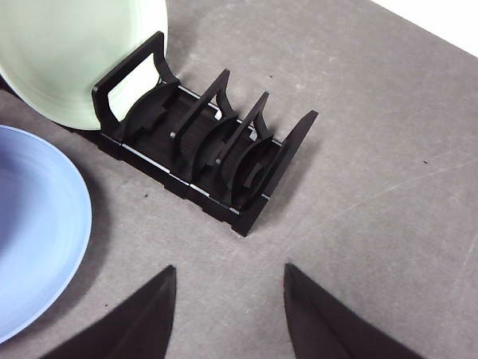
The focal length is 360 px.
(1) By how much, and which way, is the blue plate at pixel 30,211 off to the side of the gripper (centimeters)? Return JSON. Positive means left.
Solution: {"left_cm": 17.1}
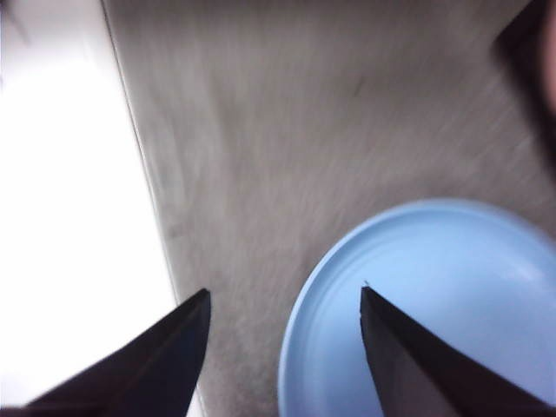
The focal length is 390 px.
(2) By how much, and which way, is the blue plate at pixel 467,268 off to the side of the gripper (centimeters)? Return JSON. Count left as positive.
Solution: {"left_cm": -11.4}
